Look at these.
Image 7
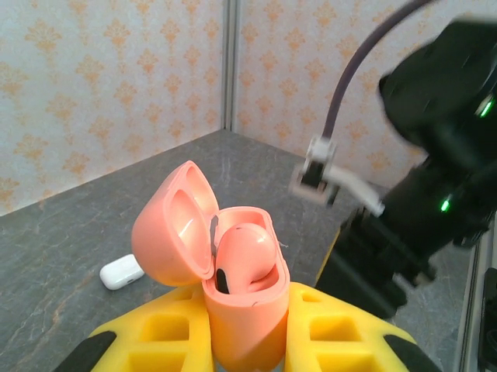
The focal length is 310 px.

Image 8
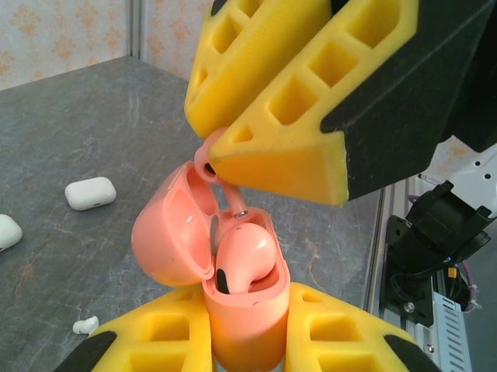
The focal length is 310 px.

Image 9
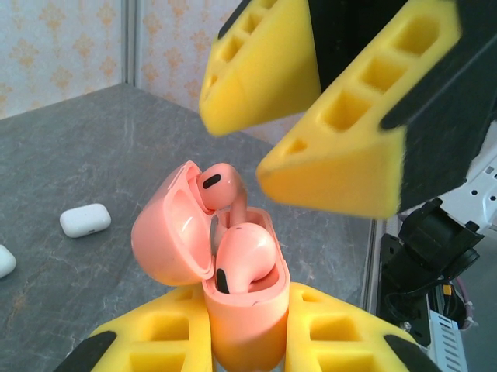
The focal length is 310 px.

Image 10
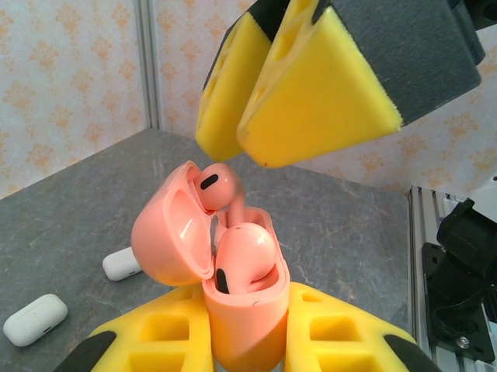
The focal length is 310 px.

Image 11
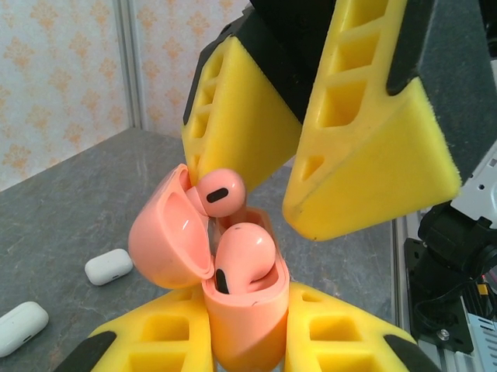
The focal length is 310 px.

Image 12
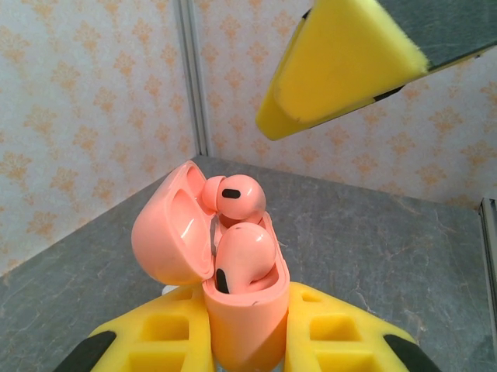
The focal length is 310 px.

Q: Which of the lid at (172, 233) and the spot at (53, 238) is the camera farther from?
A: spot at (53, 238)
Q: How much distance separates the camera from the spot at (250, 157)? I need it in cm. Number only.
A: 90.1
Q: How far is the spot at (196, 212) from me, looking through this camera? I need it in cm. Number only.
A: 8.4
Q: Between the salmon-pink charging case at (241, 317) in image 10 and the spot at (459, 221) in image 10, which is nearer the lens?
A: salmon-pink charging case at (241, 317) in image 10
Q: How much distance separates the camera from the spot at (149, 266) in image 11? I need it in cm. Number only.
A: 6.7
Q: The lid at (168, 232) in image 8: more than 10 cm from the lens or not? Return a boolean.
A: False
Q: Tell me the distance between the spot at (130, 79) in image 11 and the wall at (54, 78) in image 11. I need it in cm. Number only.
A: 21.4
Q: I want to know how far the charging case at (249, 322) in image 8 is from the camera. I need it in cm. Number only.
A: 6.6
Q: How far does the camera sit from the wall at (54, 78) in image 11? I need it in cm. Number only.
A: 64.7
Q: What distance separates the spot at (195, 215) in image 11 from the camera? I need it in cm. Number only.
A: 7.9
